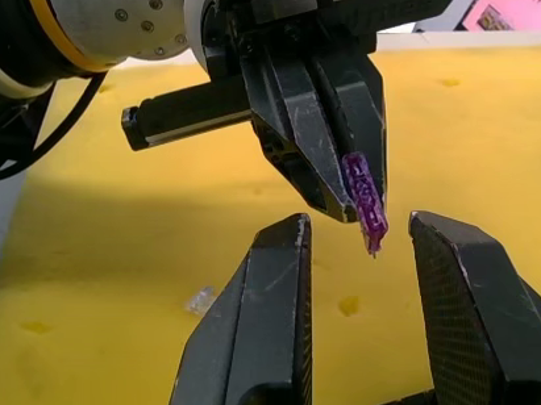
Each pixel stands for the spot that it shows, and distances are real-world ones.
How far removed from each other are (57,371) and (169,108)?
0.142m

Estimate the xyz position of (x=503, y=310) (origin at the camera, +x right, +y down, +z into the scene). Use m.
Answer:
(0.031, 0.014, 0.066)

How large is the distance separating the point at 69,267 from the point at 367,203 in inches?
8.87

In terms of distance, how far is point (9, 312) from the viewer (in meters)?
0.265

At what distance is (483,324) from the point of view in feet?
0.211

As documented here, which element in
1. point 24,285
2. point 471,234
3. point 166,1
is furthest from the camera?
point 24,285

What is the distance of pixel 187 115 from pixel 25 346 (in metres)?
0.151

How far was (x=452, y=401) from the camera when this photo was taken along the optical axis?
0.075m

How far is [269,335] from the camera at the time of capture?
0.067m

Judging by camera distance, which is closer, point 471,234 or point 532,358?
point 532,358

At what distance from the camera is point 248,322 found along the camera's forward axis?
7.0 centimetres

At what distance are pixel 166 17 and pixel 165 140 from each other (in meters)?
0.090

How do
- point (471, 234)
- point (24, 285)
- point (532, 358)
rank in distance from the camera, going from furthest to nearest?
point (24, 285)
point (471, 234)
point (532, 358)

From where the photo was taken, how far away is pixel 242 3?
147 millimetres

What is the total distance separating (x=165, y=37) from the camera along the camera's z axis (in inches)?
9.58

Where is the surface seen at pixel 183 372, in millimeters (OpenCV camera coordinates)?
(-11, 21, 66)

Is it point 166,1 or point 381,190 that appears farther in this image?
point 166,1

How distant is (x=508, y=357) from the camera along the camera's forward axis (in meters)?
0.061

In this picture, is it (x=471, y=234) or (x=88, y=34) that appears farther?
(x=88, y=34)

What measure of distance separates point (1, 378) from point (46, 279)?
5.6 cm

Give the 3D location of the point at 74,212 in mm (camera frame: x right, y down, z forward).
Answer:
(-115, 6, 319)

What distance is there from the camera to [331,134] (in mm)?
120

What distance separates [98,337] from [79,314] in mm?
17
